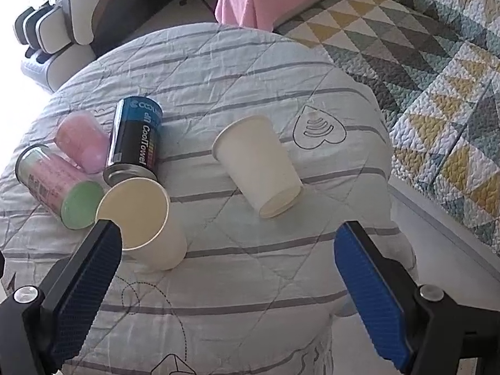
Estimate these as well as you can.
<question>I need to know which is nearer the camera, the white paper cup located at <249, 149> or the pink container located at <83, 140>. Answer in a sentence.</question>
<answer>The closer one is the white paper cup.</answer>
<question>Do you know how wide the white paper cup located at <249, 149> is, in cm? Answer in a sentence.</question>
<answer>My estimate is 6.1cm.</answer>
<question>Measure the white paper cup located at <249, 149> for me, longest side. [cm] Tell me briefly.</question>
<answer>10.2cm, roughly.</answer>
<question>How far away from the viewer does the blue can located at <138, 115> sit, in cm? Tell me briefly.</question>
<answer>41.1cm, roughly.</answer>
